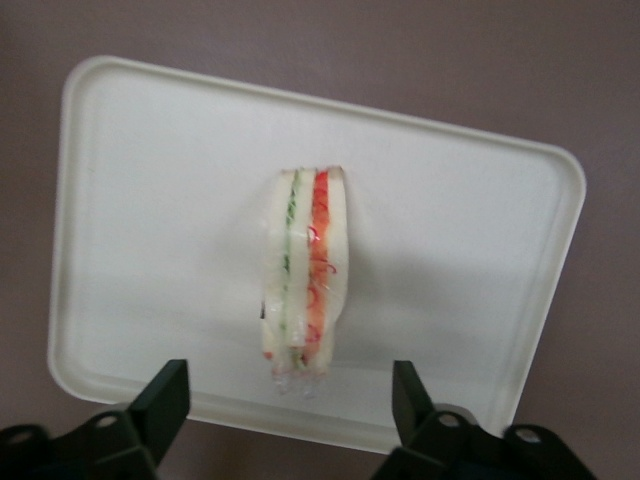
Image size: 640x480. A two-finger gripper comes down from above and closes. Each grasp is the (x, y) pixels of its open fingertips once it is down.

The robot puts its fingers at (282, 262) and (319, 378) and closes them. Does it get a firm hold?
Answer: No

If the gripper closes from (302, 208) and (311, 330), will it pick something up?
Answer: No

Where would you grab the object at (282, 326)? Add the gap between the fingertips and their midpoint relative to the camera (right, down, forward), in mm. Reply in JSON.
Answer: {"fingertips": [[252, 274], [362, 278]], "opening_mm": 74, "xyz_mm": [-11, 21, 261]}

